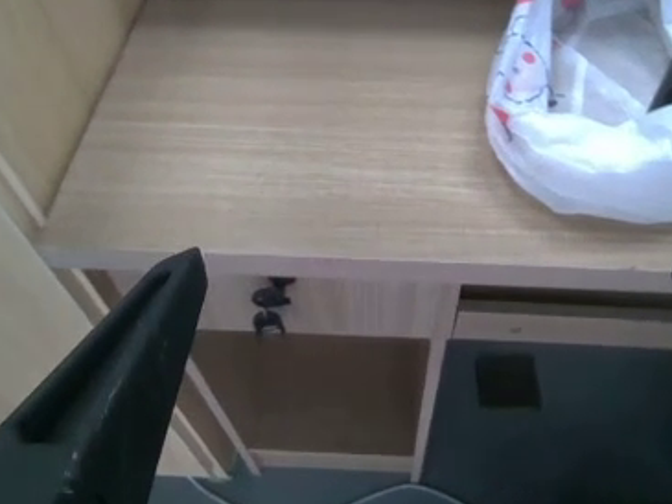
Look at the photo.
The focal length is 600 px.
A string stretched from the shopping bag at (x=601, y=151) to the spot at (x=544, y=63) would measure 5.2 in.
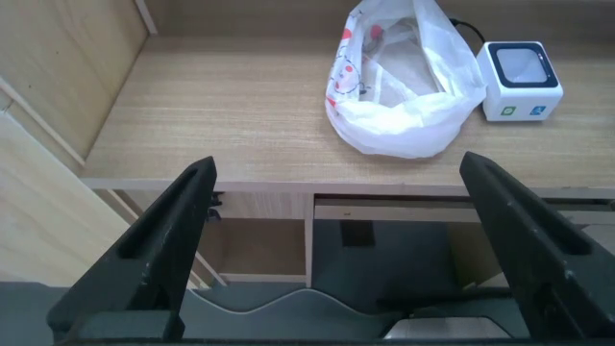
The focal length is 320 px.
A string stretched from the white barcode scanner at (x=520, y=82) to the spot at (x=433, y=84) would measure 4.8 in.
